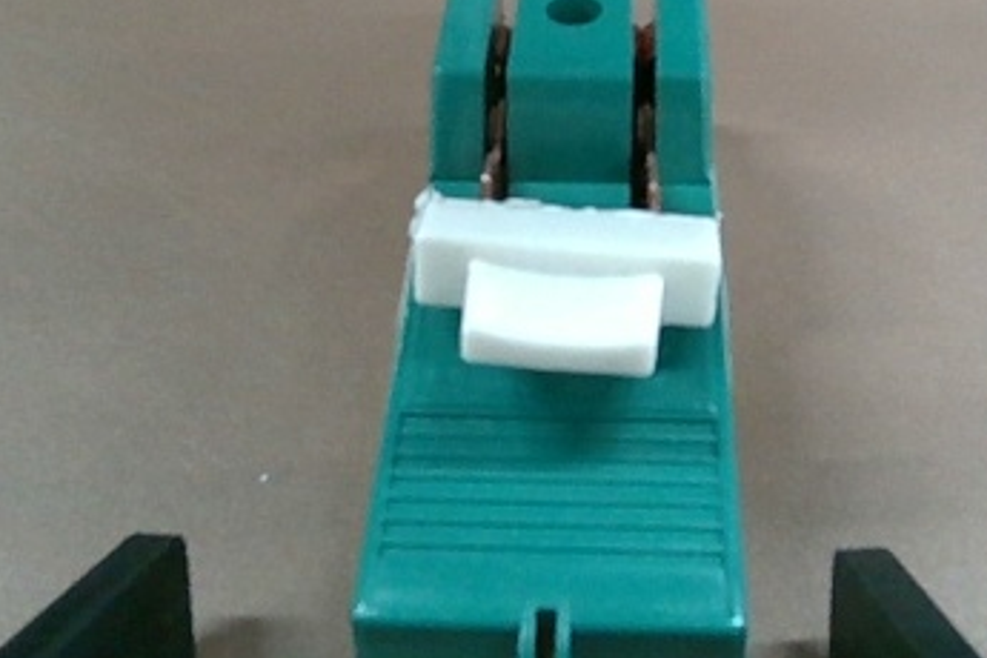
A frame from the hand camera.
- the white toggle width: 1.2 centimeters.
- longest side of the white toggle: 2.3 centimeters.
